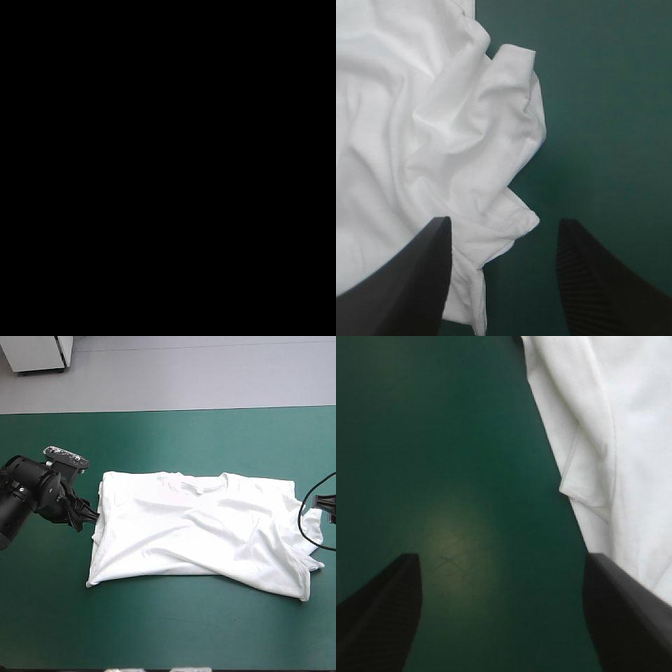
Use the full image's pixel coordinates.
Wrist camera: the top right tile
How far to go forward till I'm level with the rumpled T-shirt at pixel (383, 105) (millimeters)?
About 189 mm.
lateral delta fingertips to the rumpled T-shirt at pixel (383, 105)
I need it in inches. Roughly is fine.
Left 4 in.
